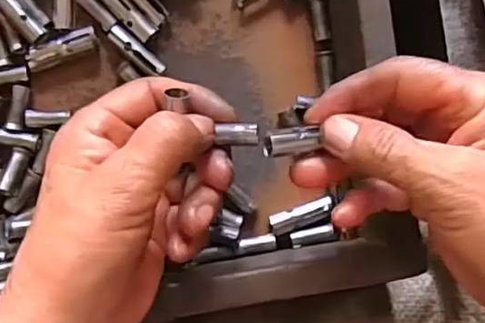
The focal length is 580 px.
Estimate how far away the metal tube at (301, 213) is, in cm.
33.4
